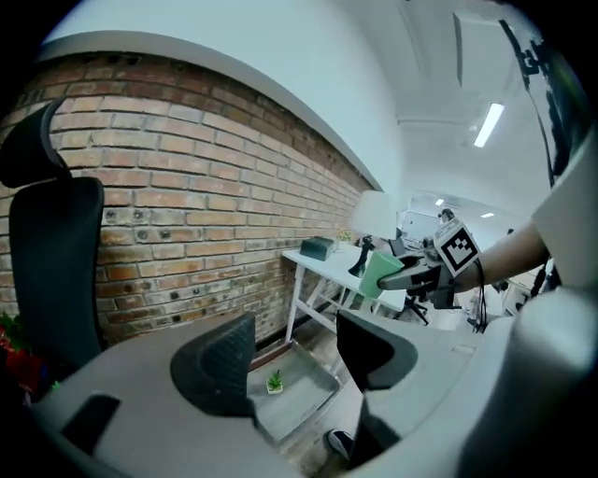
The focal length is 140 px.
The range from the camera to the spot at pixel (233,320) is 2.8 in.
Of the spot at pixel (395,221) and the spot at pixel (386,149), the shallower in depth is the spot at pixel (395,221).
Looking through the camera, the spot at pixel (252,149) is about 20.0 in away.
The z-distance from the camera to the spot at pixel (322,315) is 54.8 in.
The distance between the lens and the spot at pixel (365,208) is 20.5 in.
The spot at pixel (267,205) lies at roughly 25.4 in from the camera.
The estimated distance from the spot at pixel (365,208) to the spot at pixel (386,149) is 57.5 in.
